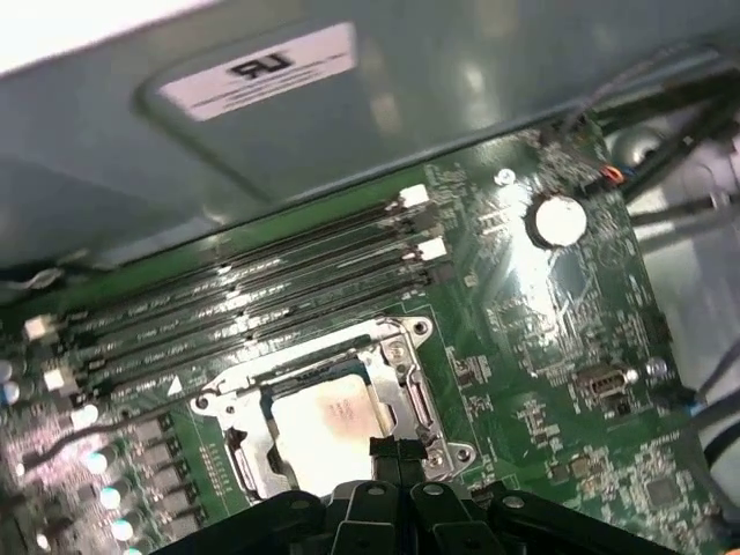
Q: So is the surface at 422,407 further from the camera than 10 in, would you say? Yes or no?
A: no
Q: So is the surface at 98,168 further from the camera than 7 in, would you say? Yes or no?
A: no
Q: So is the surface at 437,79 further from the camera than 10 in, would you say? Yes or no?
A: no
Q: So is the surface at 303,17 further from the camera than 1.7 in, would you say? Yes or no?
A: yes
Q: So is the surface at 557,133 further from the camera than 3 in, would you say? Yes or no?
A: yes
Q: So is the surface at 678,52 further from the camera than 2.6 in, would you say? Yes or no?
A: yes
Q: What depth does the camera see the surface at 355,325 at?
A: Looks like 7.4 in.
